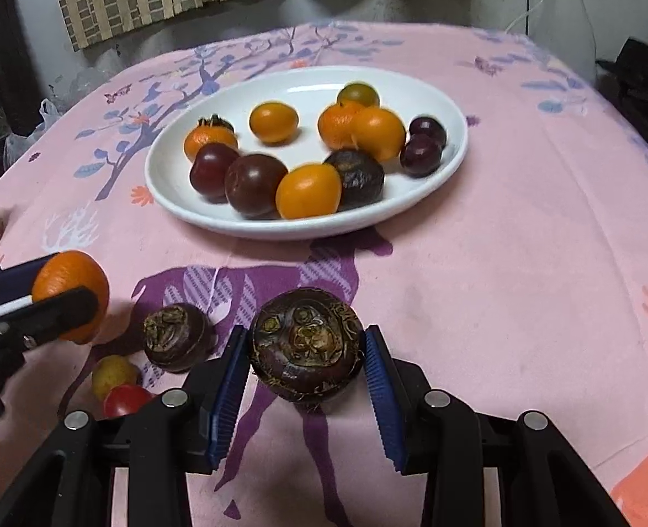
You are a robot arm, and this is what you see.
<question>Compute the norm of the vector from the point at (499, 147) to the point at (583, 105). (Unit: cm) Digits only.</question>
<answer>17.4</answer>
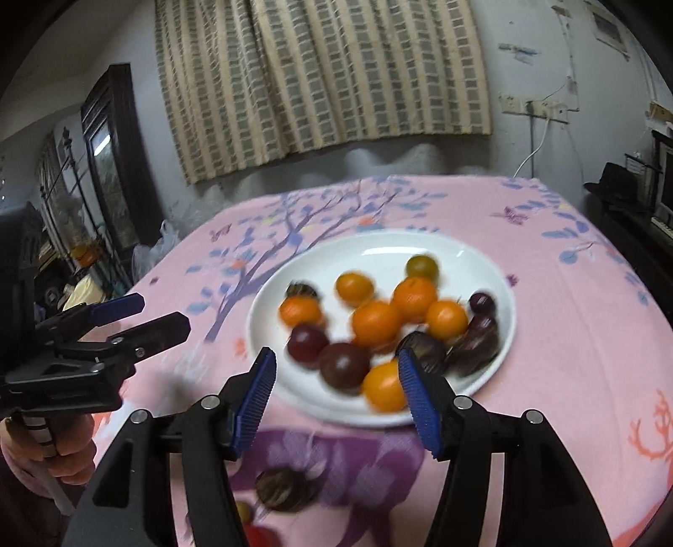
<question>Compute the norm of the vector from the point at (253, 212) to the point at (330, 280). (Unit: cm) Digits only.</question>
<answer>40.2</answer>
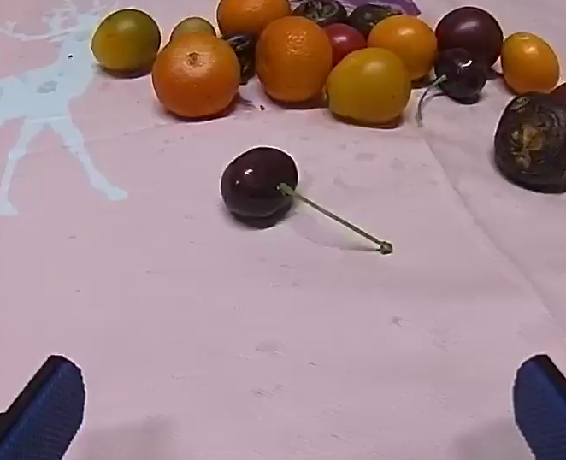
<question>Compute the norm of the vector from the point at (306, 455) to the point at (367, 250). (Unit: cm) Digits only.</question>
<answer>8.4</answer>
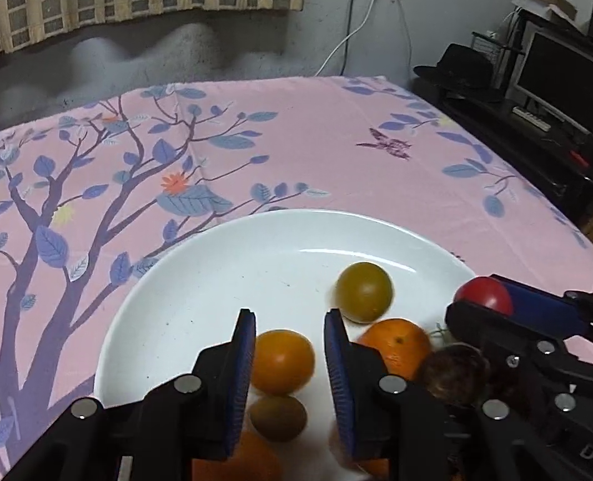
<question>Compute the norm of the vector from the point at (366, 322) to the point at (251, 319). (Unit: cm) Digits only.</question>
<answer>11.3</answer>
